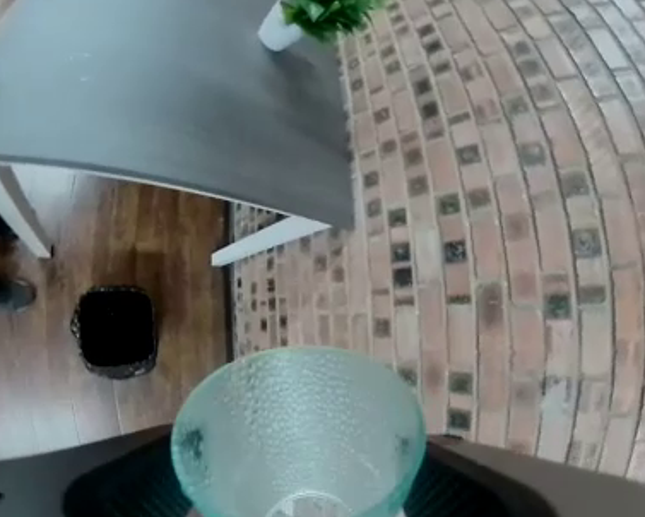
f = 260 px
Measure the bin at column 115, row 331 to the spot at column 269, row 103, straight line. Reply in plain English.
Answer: Straight line: 831 mm.
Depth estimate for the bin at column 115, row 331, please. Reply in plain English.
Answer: The depth is 691 mm.
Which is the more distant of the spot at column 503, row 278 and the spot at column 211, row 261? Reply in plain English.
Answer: The spot at column 211, row 261 sits farther back.
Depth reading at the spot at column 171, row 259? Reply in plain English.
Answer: 1011 mm, roughly.
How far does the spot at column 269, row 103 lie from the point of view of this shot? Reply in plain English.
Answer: About 526 mm.
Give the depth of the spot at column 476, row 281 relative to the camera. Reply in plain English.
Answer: About 459 mm from the camera.
